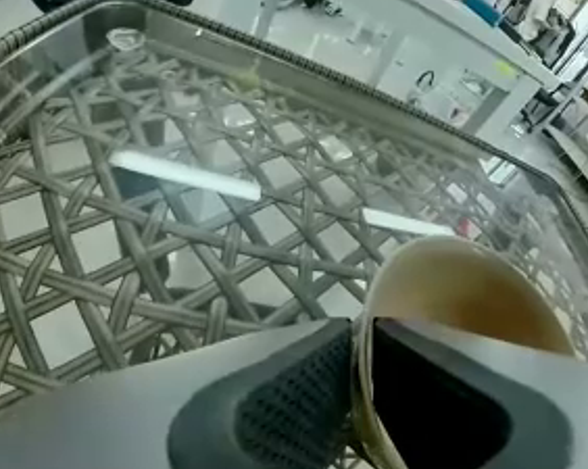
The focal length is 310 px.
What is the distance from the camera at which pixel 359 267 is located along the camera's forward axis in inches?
7.39

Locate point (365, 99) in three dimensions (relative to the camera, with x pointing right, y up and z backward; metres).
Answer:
(0.071, 0.137, -0.292)

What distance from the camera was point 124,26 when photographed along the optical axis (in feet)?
0.738

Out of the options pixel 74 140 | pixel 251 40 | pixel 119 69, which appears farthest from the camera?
pixel 251 40

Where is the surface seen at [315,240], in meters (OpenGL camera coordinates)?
(0.013, -0.004, -0.188)

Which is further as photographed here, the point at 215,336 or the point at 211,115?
the point at 211,115

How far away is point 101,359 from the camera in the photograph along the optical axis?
12.1cm

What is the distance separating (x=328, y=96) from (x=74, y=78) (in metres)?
0.210

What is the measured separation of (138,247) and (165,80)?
138 mm

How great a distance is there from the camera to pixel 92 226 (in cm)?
14.7

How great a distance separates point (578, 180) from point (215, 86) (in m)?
3.703

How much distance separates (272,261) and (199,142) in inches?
3.65

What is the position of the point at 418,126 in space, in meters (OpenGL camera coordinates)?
(0.131, 0.114, -0.302)

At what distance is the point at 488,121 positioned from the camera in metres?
0.484

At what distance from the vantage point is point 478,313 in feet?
0.462

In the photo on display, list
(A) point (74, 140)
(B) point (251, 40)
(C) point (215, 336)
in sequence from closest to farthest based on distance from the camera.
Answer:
(C) point (215, 336) < (A) point (74, 140) < (B) point (251, 40)

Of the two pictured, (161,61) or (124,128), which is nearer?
(124,128)

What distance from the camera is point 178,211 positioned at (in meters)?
0.169

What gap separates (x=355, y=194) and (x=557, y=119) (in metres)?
3.966

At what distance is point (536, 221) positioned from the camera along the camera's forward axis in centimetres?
29.2

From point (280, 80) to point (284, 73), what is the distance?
0.037ft

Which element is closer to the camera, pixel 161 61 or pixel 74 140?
pixel 74 140

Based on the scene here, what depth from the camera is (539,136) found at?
8.868ft
